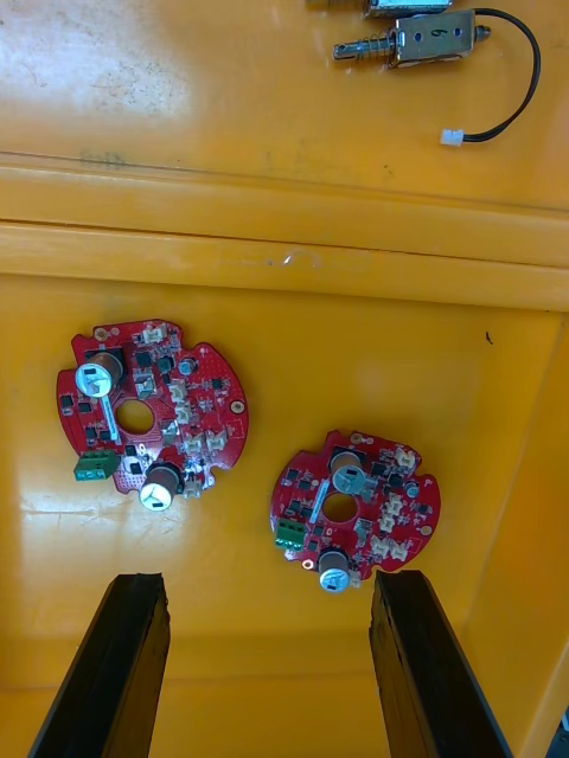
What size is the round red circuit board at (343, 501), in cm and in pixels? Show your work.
True size ≈ 9.1 cm
Edge pixels: (279, 479), (432, 533)
Apparent size = √((432 − 279)² + (533 − 479)²) = 162 px
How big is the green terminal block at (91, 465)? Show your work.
True size ≈ 2.0 cm
Edge pixels: (74, 467), (118, 464)
Apparent size = √((118 − 74)² + (467 − 464)²) = 44 px
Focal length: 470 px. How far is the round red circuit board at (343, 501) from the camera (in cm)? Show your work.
Depth = focal length × true size / apparent size = 470 × 9.1 / 162 = 26.4 cm
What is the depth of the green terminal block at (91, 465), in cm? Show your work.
Depth = focal length × true size / apparent size = 470 × 2.0 / 44 = 21.4 cm
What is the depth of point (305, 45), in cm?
18.2
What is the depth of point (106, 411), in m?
0.222
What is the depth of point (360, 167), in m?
0.200
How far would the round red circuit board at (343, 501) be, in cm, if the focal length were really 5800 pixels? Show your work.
Depth = focal length × true size / apparent size = 5800 × 9.1 / 162 = 325.8 cm
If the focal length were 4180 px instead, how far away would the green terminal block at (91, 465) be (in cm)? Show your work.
Depth = focal length × true size / apparent size = 4180 × 2.0 / 44 = 190.0 cm
